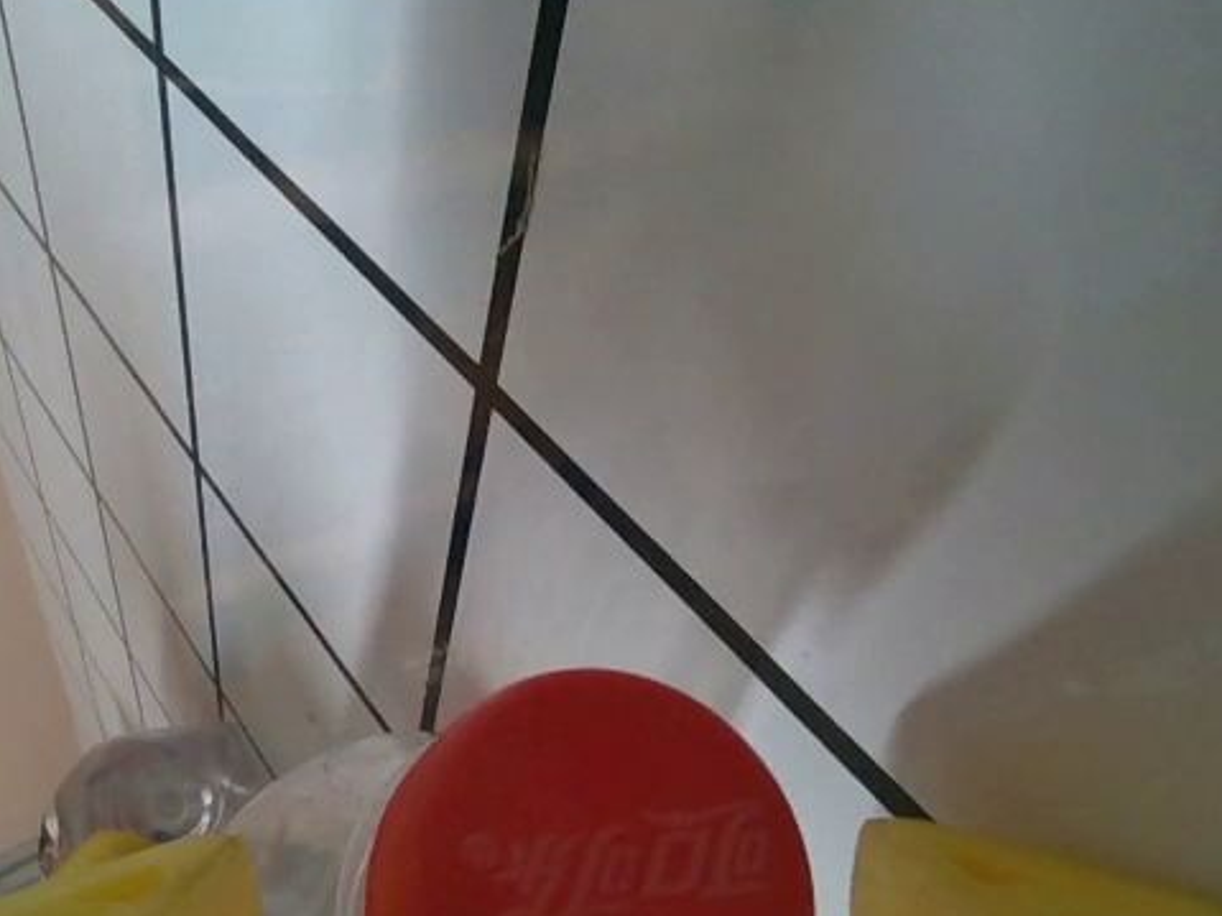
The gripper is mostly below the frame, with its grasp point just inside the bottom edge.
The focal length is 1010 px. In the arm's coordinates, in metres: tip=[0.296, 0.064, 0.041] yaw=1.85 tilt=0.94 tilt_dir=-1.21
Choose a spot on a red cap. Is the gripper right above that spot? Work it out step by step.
Red cap: pixel (593, 894)
Spot straight below the gripper: (774, 740)
Offset right in the picture ~ 0.013 m, ignoring height (the point only appears left of the landing spot because of the viewpoint)
Offset up in the picture ~ 0.016 m, ignoring height (the point only appears below the landing spot because of the viewpoint)
Picture right, in the arm's axes = (cos(yaw), sin(yaw)) = (cos(1.85), sin(1.85)) = (-0.276, 0.961)
Picture up, in the arm's axes = (-sin(yaw), cos(yaw)) = (-0.961, -0.276)
Move = offset right * picture right + offset up * picture up = 0.013 * (-0.276, 0.961) + 0.016 * (-0.961, -0.276) = (-0.019, 0.008) m
Target = tip + move = (0.296, 0.064) + (-0.019, 0.008) = (0.277, 0.072) m
Length of the move = sqrt((-0.019)**2 + 0.008**2) = 0.021 m
Lined up (within 0.02 m)? 0.021 >= 0.02, so no
